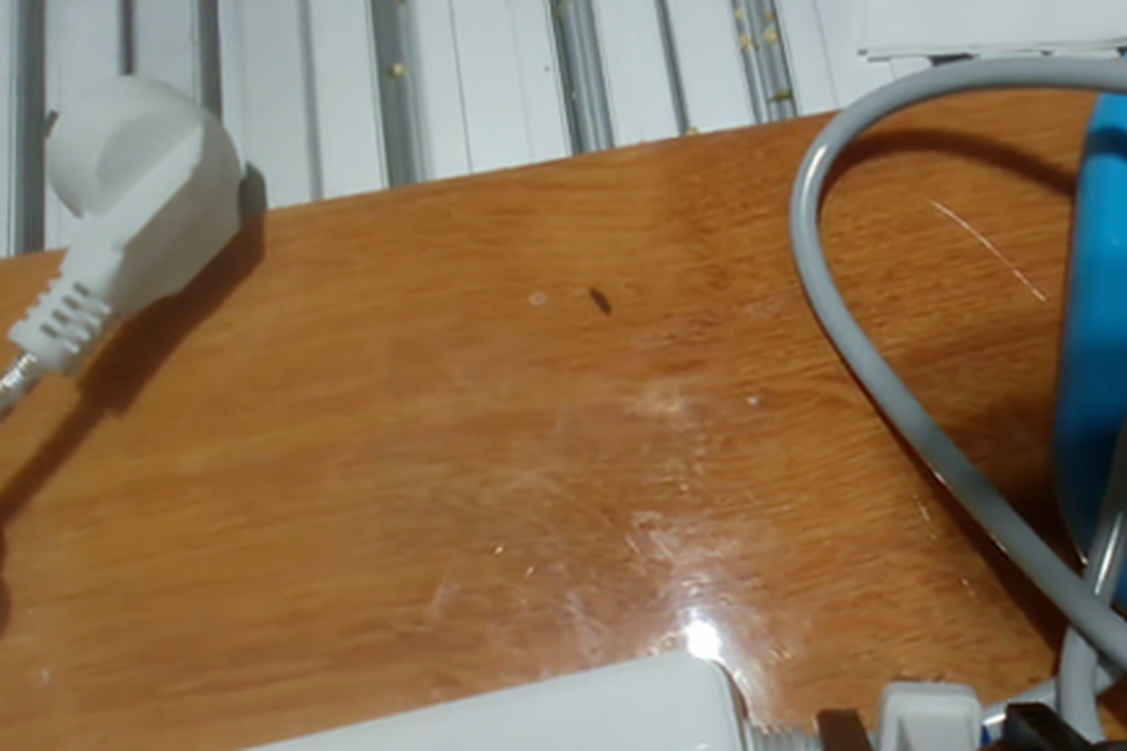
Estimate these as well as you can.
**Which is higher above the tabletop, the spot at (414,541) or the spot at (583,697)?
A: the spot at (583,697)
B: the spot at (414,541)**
A

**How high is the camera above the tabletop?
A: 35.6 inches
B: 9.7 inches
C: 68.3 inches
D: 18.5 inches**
B

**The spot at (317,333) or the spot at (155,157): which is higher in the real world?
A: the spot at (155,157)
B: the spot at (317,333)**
A

